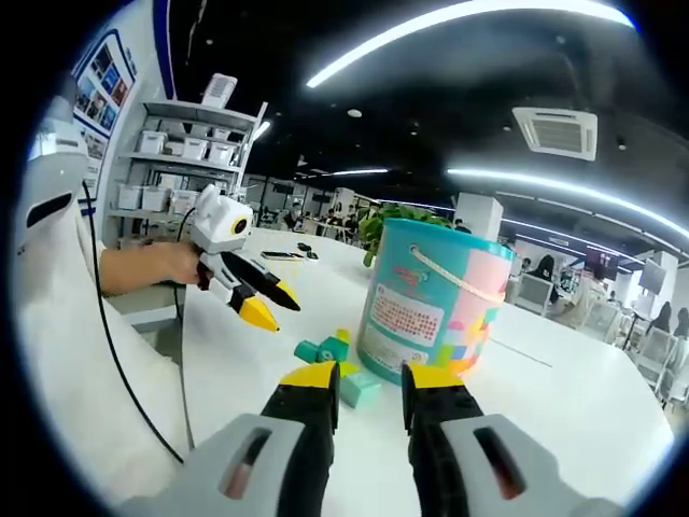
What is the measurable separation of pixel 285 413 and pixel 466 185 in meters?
5.88

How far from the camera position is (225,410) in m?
0.15

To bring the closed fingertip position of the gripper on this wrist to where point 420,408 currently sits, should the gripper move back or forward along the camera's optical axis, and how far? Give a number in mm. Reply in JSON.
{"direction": "back", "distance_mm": 56}

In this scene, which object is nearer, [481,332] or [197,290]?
[481,332]

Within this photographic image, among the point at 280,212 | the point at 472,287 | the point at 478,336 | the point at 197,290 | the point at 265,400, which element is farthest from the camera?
the point at 280,212

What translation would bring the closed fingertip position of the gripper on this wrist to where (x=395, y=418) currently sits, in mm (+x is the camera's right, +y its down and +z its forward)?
(24, 112, 71)

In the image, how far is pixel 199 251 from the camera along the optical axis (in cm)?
24.7

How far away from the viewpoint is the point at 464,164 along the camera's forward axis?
3.81m

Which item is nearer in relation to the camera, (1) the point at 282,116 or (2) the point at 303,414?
(2) the point at 303,414

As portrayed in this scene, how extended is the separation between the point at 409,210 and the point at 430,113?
2.78 meters

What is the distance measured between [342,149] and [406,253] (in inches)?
210.42

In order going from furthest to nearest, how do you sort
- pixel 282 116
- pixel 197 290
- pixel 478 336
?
pixel 282 116 > pixel 197 290 > pixel 478 336

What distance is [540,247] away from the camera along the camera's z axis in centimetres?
507.2

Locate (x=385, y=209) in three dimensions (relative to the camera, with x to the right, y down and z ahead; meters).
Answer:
(0.078, -0.175, 0.728)

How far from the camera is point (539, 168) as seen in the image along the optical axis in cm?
261.3

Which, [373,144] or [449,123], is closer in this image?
[449,123]

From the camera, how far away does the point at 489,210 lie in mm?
5014

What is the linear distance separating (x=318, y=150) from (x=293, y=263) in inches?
207.59

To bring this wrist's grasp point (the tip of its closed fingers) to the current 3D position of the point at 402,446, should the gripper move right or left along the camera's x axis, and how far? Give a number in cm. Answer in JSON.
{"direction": "right", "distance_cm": 2.6}

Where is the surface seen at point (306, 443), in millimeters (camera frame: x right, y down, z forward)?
(-16, 52, 48)

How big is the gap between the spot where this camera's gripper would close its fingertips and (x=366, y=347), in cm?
18.0

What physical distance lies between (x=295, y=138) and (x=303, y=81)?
2.35m

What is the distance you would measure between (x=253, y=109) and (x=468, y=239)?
184.92 inches

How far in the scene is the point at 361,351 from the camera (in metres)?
0.31

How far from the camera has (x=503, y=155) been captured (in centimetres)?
285.8

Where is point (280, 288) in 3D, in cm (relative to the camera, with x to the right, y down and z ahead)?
(-11.4, 3.6, 29.8)

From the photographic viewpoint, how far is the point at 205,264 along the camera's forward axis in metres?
0.23
